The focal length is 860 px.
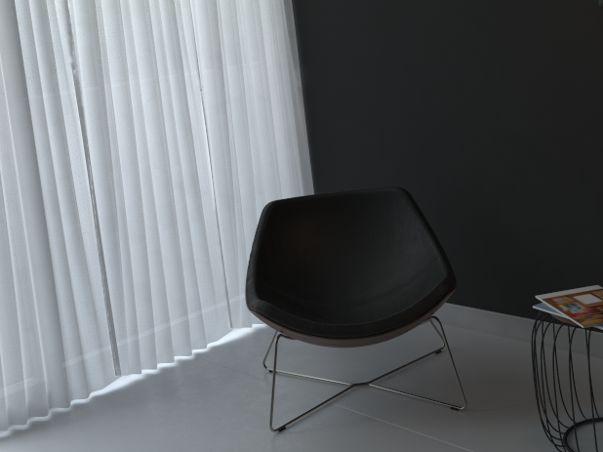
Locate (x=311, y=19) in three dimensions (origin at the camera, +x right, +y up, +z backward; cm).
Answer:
(5, 100, -409)

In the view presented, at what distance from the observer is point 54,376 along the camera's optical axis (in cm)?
350

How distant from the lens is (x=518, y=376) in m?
3.35

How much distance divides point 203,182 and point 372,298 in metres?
0.98

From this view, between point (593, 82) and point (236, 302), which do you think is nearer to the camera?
point (593, 82)

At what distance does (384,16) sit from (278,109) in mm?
721

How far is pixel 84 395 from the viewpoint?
3.58m

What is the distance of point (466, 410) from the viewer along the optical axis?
3.13 m

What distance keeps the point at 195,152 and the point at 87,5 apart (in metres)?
0.84

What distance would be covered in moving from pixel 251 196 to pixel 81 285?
3.05ft

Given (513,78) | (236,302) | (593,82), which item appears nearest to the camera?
(593,82)

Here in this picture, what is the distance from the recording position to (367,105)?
3.98m

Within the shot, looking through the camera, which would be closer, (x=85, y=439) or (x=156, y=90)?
(x=85, y=439)

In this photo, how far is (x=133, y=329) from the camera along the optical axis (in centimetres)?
372

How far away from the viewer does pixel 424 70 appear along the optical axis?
3.68m

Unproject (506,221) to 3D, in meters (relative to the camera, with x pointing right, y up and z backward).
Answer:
(0.84, 0.02, -3.58)

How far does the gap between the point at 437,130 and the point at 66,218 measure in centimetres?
159

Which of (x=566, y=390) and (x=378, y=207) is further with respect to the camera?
(x=378, y=207)

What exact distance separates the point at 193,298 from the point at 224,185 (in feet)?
1.71

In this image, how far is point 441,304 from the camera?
3037mm

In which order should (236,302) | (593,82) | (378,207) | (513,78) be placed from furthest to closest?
(236,302) → (378,207) → (513,78) → (593,82)

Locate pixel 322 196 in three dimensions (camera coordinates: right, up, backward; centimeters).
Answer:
(9, 12, -363)

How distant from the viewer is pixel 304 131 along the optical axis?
430 cm
